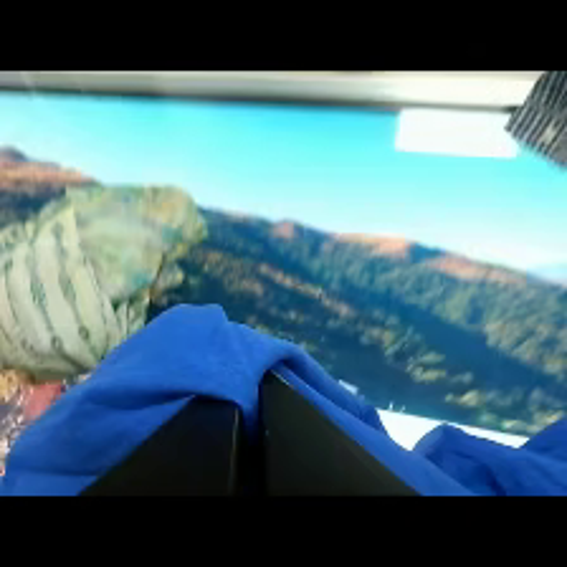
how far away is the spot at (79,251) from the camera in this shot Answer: 73.0cm
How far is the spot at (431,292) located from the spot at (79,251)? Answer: 44.2cm
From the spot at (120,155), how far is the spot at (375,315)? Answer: 51.4cm
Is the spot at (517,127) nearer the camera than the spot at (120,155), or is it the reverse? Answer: the spot at (517,127)
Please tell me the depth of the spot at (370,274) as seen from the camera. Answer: 75.0cm
